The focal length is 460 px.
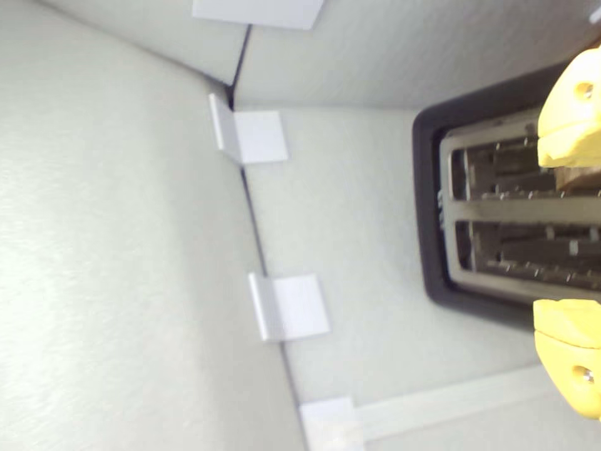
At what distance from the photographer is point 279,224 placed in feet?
1.898

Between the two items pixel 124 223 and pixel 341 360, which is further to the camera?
pixel 341 360

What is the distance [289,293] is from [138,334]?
222mm

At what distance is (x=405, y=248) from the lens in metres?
0.615

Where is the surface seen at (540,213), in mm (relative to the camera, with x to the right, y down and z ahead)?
(197, -10, 388)

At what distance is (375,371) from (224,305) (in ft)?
0.701

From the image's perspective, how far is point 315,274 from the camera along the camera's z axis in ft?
1.858

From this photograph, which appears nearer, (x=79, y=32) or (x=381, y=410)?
(x=79, y=32)

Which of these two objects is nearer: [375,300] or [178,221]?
[178,221]

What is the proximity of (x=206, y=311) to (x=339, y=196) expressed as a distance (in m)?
0.269

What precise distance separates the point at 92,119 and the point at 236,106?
25.7cm

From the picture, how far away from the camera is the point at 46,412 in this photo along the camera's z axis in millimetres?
279

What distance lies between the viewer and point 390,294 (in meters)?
0.585

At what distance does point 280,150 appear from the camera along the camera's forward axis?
615 millimetres

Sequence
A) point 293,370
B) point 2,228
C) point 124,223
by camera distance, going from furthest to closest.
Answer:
point 293,370 > point 124,223 > point 2,228

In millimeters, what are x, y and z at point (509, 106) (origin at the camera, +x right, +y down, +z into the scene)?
(182, -103, 412)

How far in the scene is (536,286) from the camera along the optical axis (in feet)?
1.314

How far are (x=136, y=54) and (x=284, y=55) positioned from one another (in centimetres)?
16.9

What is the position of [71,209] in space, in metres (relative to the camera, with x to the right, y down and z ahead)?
(-0.174, -0.012, 0.350)

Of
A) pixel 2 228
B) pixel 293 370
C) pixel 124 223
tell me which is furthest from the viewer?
pixel 293 370

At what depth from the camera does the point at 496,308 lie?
17.33 inches

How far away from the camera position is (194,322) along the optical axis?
39.8 cm

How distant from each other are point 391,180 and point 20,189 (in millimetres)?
458
